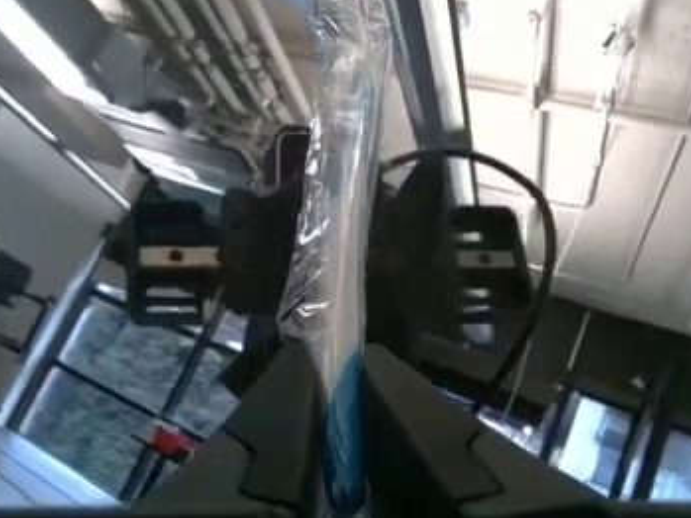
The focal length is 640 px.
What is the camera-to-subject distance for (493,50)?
2.86m

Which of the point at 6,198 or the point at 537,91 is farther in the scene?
the point at 6,198

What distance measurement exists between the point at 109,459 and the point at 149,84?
2.73 metres

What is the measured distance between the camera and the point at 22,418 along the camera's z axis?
483.6cm

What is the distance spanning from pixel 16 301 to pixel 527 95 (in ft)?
11.85

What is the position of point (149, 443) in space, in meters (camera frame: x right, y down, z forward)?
(-1.450, 1.366, 4.601)

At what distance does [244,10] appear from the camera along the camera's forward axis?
3.09 meters

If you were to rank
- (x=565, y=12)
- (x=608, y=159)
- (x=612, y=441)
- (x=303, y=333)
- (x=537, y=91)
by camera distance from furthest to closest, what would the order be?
(x=612, y=441) → (x=608, y=159) → (x=537, y=91) → (x=565, y=12) → (x=303, y=333)

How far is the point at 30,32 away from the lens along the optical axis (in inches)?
127.46

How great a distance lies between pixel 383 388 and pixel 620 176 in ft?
11.91

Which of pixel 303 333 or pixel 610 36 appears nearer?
pixel 303 333

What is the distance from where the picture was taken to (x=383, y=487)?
8.5 cm

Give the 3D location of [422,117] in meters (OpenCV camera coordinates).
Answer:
(0.257, -0.485, 2.238)

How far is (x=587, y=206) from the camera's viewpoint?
375.2 centimetres

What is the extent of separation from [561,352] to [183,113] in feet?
9.78

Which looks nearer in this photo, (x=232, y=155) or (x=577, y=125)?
(x=577, y=125)

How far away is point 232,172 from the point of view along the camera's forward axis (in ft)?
14.33

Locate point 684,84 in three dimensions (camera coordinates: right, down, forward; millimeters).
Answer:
(1347, -704, 2715)

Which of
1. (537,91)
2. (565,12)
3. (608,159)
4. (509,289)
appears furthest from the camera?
(608,159)

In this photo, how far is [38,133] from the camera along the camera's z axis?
14.787 feet

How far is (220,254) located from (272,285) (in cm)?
3.2

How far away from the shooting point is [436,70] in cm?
195.1

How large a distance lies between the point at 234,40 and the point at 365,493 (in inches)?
135.78
